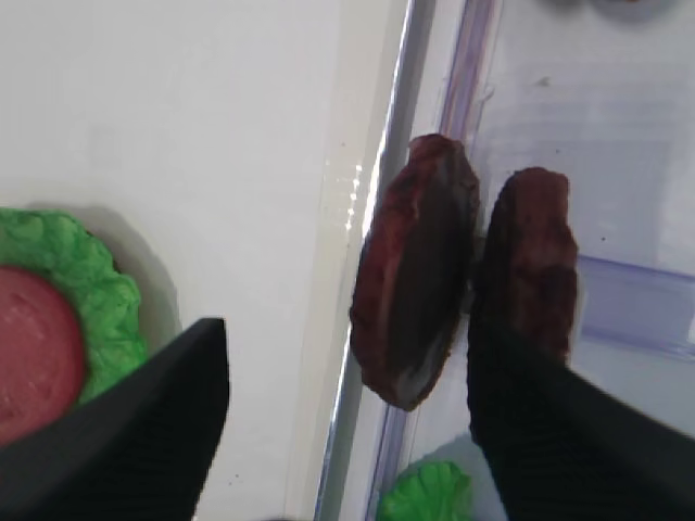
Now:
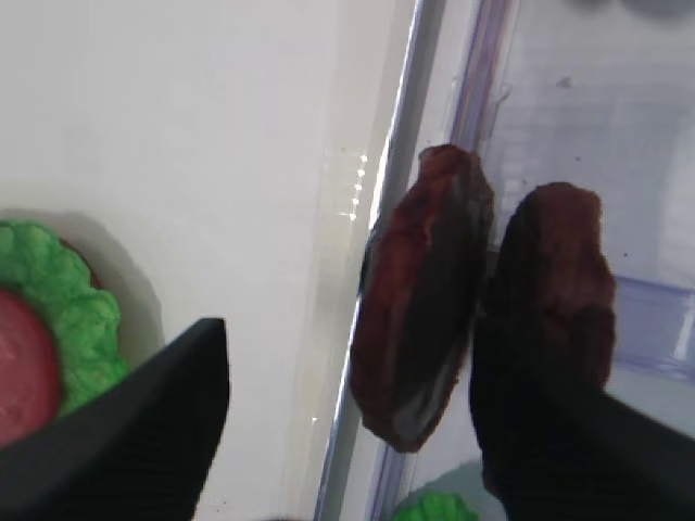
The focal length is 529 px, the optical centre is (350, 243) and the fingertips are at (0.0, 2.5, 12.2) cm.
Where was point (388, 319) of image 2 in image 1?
[382, 280]
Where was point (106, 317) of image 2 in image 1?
[128, 299]
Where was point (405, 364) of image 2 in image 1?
[398, 322]
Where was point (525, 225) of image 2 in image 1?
[504, 205]
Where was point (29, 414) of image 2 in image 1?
[58, 390]
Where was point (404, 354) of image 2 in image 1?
[397, 312]
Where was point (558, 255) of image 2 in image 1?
[529, 225]
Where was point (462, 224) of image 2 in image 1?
[448, 204]
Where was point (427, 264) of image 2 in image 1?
[415, 234]
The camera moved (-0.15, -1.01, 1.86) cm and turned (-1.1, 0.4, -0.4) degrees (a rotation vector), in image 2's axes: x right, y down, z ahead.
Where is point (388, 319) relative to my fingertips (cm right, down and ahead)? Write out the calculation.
In image 1: (382, 280)
Lens distortion: small
With the camera's turn undone = (382, 280) rotated by (1.1, -0.4, 0.4) degrees = (378, 270)
Disparity in y = 270 - 319 = -49 px
Pixels from centre = 270 - 243 = 27 px
Depth = (focal length * move down - pixels from centre * move ahead) / disparity = (529 * (-1.01) - 27 * 1.86) / (-49) = (-534.29 - 50.22) / (-49) = -584.51 / (-49) = 11.9 cm
Right of the camera = (x - centre x) * depth / focal length = (388 - 350) * 11.9 / 529 = 0.9 cm
Down from the camera = (y - centre y) * depth / focal length = (319 - 243) * 11.9 / 529 = 1.7 cm
Offset = (right, down, depth) - fingertips = (0.9, 1.7, 11.9) - (0.0, 2.5, 12.2) = (0.9, -0.8, -0.3) cm
Between the fingers? yes
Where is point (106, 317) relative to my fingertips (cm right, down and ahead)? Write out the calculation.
In image 1: (128, 299)
Lens distortion: small
With the camera's turn undone = (128, 299) rotated by (1.1, -0.4, 0.4) degrees = (124, 287)
Disparity in y = 287 - 317 = -30 px
Pixels from centre = 287 - 243 = 44 px
Depth = (focal length * move down - pixels from centre * move ahead) / disparity = (529 * (-1.01) - 44 * 1.86) / (-30) = (-534.29 - 81.84) / (-30) = -616.13 / (-30) = 20.5 cm
Right of the camera = (x - centre x) * depth / focal length = (106 - 350) * 20.5 / 529 = -9.5 cm
Down from the camera = (y - centre y) * depth / focal length = (317 - 243) * 20.5 / 529 = 2.9 cm
Offset = (right, down, depth) - fingertips = (-9.5, 2.9, 20.5) - (0.0, 2.5, 12.2) = (-9.5, 0.4, 8.3) cm
Between the fingers? no
